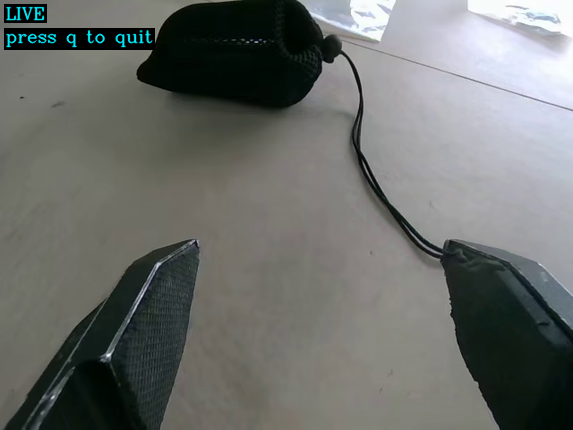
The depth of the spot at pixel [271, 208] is 21.6 centimetres.
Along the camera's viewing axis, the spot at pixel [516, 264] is 7.4 centimetres out.
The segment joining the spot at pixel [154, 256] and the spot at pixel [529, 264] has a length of 8.2 centimetres.
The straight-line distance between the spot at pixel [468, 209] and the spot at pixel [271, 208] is 12.9 centimetres.
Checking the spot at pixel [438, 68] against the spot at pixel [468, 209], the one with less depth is the spot at pixel [468, 209].
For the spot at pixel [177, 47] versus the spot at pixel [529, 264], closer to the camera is the spot at pixel [529, 264].
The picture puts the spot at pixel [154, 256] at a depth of 8.1 centimetres.
